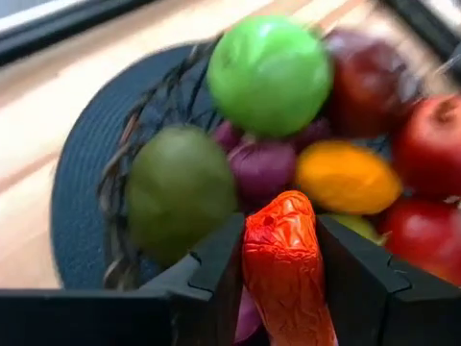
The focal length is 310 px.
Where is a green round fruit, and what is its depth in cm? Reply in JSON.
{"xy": [270, 76], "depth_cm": 18.7}
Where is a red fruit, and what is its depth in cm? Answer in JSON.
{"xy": [456, 135], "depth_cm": 21.1}
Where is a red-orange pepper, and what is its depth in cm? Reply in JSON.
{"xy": [280, 251], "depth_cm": 8.8}
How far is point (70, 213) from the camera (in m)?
0.24
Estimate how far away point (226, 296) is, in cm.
7.1
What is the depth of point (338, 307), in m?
0.08
